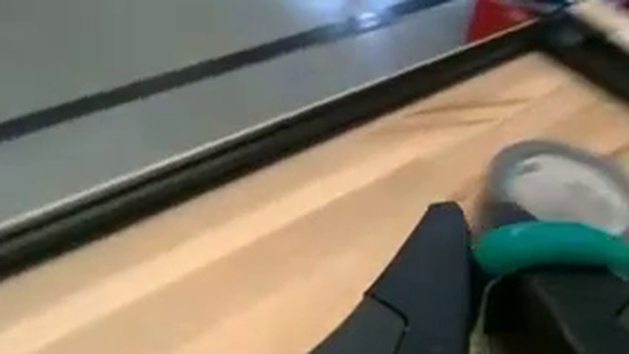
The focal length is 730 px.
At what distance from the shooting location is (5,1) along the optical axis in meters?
2.373

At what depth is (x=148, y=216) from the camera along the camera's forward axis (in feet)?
1.604

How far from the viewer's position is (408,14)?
105.33 inches

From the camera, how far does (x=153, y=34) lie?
2.336 m

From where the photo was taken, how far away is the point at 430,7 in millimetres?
2733

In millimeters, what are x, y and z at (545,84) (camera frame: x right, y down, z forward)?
(225, -90, 682)

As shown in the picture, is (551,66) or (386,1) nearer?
(551,66)

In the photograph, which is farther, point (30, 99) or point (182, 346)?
point (30, 99)

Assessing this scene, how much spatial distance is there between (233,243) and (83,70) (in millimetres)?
1797

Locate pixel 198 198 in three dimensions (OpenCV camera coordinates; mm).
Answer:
(-77, 14, 508)

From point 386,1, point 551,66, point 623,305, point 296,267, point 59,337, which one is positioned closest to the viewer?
point 623,305

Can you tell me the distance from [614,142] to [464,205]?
0.607ft

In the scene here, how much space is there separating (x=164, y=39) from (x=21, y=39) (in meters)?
0.407

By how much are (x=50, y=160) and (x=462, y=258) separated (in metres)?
1.874

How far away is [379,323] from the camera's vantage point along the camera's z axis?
0.070 m

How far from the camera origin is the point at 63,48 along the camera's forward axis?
87.23 inches

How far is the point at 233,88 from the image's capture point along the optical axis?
2.163 m

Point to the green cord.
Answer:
(560, 252)
